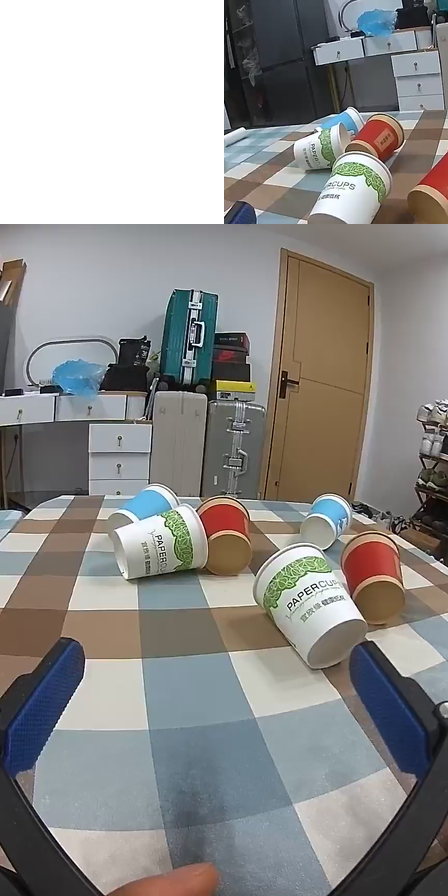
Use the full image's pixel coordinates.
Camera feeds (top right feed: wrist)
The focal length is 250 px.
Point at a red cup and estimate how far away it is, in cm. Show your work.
Location: (380, 138)
Edges: (361, 129), (393, 154)
Size in the image = sqrt((393 - 361)^2 + (154 - 129)^2) = 41 px
Real size: about 6.4 cm
Distance from the camera = focal length * real size / size in the image = 250 * 6.4 / 41 = 39.0 cm
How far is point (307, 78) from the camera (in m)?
2.661
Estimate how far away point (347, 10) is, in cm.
282.5
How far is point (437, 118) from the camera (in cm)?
58.2
